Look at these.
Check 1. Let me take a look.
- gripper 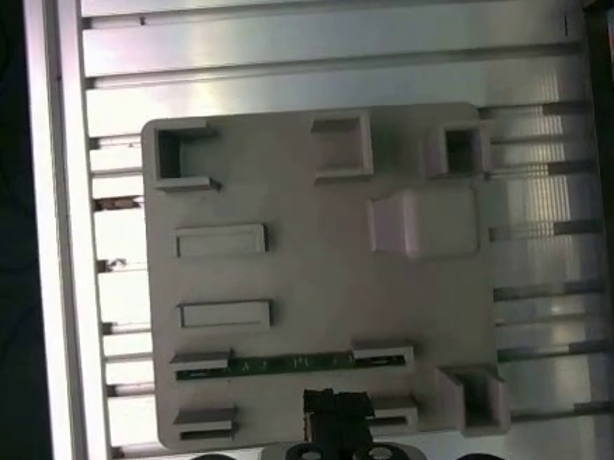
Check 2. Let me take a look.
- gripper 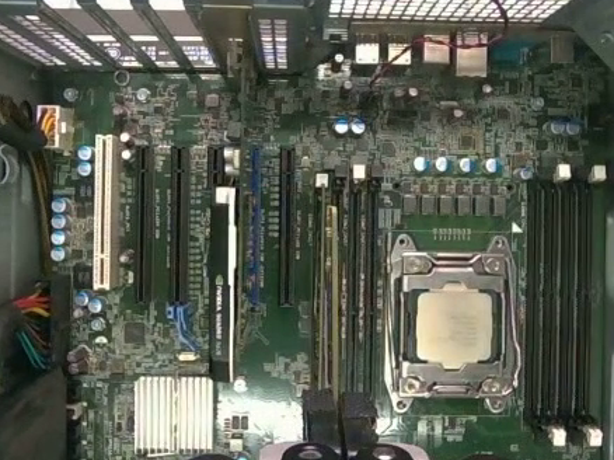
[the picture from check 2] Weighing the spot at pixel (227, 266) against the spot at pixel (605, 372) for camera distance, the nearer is the spot at pixel (227, 266).
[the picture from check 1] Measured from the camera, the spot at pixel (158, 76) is 14 inches away.
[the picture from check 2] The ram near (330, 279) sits 13 inches from the camera.
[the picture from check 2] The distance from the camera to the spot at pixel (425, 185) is 13 inches.
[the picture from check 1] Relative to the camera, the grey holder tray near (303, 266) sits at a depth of 14 inches.
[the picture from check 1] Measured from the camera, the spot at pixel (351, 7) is 14 inches away.
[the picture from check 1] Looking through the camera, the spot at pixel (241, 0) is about 14 inches away.
